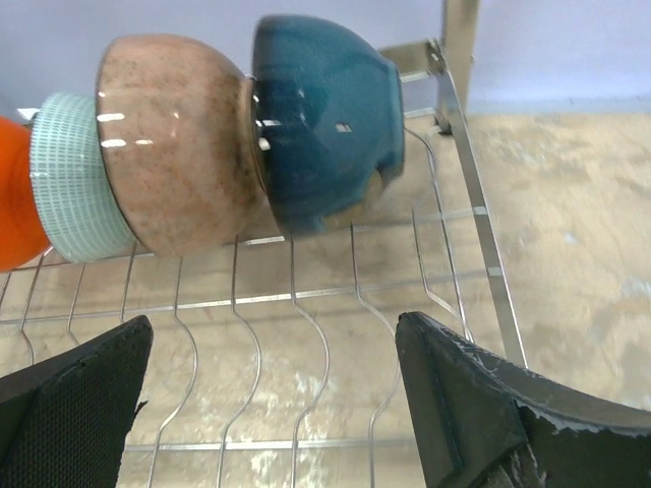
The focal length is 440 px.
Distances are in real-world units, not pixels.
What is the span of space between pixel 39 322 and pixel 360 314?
260mm

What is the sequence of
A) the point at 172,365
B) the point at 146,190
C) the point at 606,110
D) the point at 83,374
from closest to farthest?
the point at 83,374
the point at 146,190
the point at 172,365
the point at 606,110

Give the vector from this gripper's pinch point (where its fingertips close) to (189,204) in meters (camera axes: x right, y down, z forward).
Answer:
(-0.052, -0.046, 0.065)

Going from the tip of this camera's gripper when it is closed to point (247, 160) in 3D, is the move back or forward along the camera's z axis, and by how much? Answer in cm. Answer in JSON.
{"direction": "forward", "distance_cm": 7.8}

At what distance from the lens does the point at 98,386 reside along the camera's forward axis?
0.10 metres

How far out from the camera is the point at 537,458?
0.222ft

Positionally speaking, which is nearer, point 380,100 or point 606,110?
point 380,100

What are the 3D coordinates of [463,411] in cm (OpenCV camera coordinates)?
(3.0, 3.6, 9.5)

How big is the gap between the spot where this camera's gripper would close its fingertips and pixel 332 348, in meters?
0.14

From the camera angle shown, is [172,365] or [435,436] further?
[172,365]

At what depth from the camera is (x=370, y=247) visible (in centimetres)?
31.5

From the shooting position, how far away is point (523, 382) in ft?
0.29

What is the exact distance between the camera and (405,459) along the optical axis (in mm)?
246

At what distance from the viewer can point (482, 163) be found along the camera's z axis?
0.33 metres

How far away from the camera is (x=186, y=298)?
324 mm

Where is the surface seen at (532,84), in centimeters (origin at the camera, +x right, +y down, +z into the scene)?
(16.3, -12.6, 35.3)

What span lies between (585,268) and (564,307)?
0.03m

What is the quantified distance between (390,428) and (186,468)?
5.06 inches

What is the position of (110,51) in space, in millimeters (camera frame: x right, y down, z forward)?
(-107, -96, 212)

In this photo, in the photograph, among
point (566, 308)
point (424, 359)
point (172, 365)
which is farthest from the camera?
point (172, 365)

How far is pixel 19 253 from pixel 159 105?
16.8 cm

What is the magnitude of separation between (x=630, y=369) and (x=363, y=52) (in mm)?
224

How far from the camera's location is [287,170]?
19.7cm

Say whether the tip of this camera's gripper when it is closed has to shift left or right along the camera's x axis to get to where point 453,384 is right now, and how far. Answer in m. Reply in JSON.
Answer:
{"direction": "right", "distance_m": 0.044}

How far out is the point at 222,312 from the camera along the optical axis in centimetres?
31.3

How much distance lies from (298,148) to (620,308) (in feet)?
0.70

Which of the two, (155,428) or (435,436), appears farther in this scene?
(155,428)
